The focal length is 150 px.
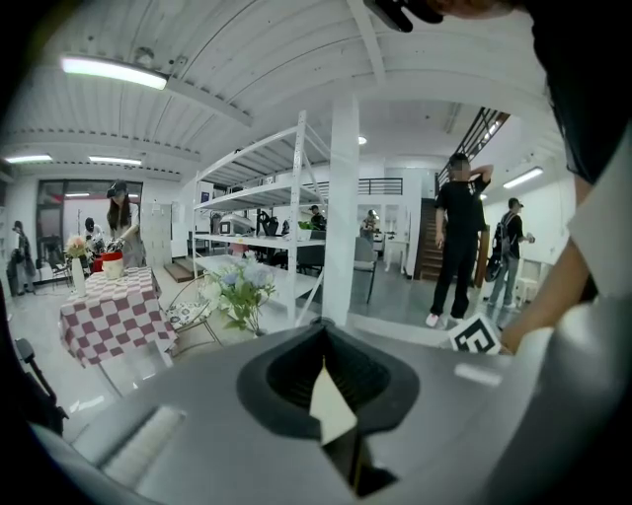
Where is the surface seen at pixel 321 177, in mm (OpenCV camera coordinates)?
(150, -3351, 6226)

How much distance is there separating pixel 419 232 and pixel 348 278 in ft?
7.12

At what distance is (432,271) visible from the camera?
2.81m

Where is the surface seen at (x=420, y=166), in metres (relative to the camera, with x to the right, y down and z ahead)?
(4.793, -4.047, 5.631)

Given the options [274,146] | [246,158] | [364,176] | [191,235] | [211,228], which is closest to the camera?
[274,146]

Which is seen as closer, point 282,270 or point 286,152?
point 286,152

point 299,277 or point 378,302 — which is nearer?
point 299,277

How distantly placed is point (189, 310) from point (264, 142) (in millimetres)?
1493

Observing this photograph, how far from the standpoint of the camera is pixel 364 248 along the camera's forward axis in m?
1.56

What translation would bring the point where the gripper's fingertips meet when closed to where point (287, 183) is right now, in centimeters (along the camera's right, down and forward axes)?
(-21.1, -51.2, 83.0)

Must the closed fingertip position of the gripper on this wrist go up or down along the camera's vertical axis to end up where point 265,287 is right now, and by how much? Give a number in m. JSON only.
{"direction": "down", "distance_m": 0.031}

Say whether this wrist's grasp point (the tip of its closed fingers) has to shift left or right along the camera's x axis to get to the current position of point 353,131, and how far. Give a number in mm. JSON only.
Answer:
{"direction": "right", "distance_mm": 315}

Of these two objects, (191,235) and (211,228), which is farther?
(211,228)

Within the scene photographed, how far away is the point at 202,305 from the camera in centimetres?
102.3

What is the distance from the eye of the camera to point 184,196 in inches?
136.52

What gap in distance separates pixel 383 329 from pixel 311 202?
1.51 meters

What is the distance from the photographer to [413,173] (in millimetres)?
5741

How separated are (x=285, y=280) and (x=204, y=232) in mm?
4611

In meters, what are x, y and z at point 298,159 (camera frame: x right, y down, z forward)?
(-0.129, -0.622, 0.899)

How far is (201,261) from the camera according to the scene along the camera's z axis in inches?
71.35

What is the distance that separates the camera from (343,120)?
1151 millimetres

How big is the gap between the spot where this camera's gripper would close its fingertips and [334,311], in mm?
1374

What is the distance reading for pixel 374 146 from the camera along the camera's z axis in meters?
5.55

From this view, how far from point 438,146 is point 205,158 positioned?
7937 millimetres

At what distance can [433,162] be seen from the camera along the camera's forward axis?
5.21 m

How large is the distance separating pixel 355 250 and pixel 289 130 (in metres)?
1.25

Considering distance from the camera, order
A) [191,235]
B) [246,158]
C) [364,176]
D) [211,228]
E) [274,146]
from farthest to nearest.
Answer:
[364,176], [211,228], [191,235], [246,158], [274,146]
